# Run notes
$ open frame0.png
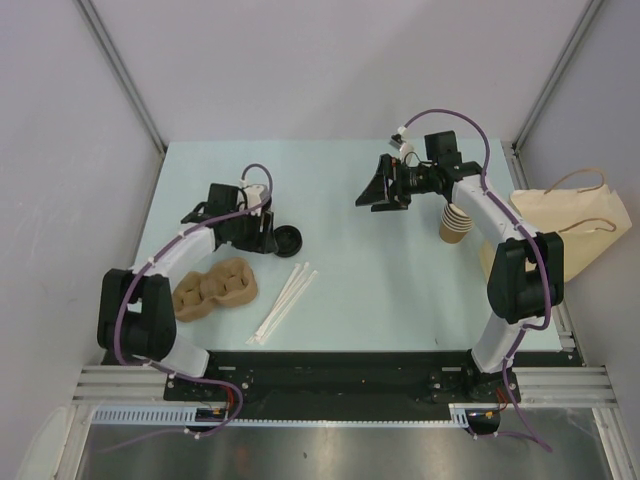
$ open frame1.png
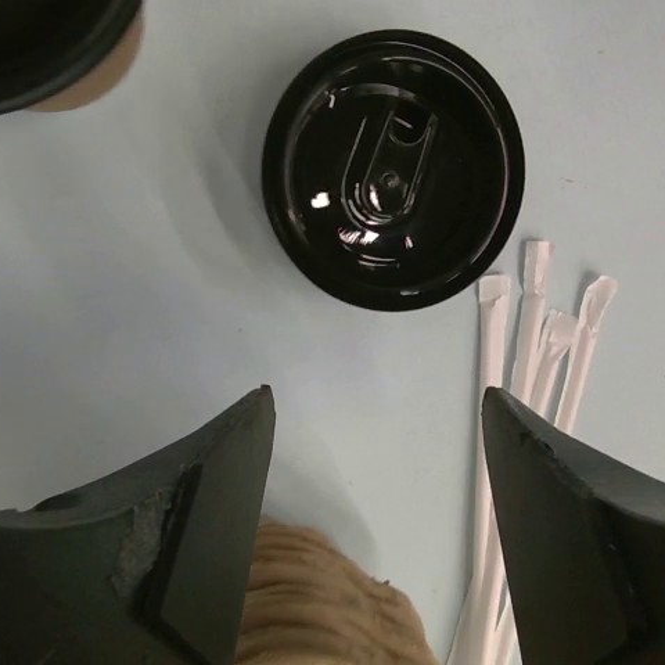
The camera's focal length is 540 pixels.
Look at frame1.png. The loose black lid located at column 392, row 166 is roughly 8.9 cm across.
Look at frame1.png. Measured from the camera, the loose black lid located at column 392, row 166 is 19.2 cm away.
